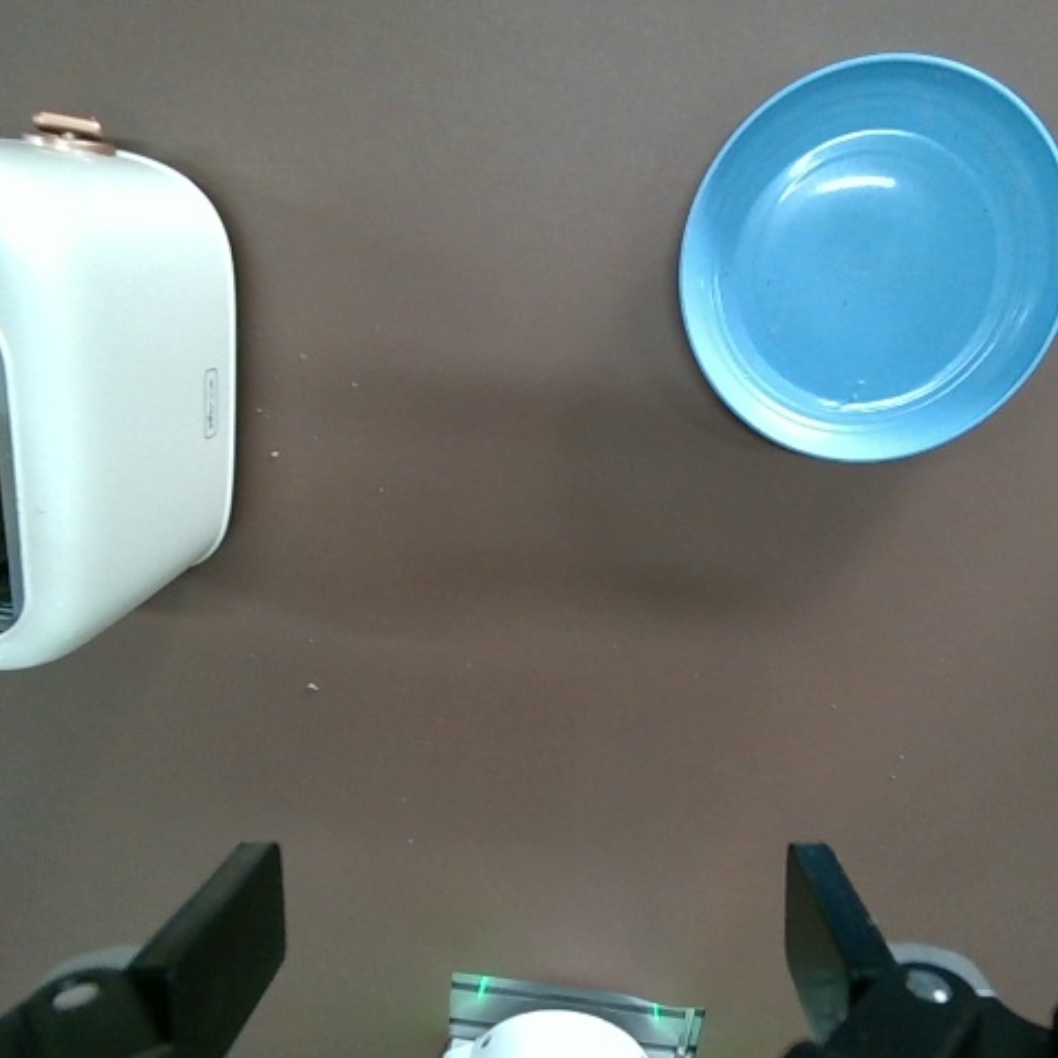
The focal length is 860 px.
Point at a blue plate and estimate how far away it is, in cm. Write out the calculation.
Pixel: (880, 243)
Edges: (879, 56), (879, 459)
Size in pixels = 459 - 56 = 403 px
True size ≈ 19.8 cm
Depth = focal length · true size / size in pixels = 860 · 19.8 / 403 = 42.3 cm
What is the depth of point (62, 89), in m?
0.442
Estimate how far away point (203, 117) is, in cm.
44.4
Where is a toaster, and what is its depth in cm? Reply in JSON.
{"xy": [58, 296], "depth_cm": 32.8}
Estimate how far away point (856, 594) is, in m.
0.522
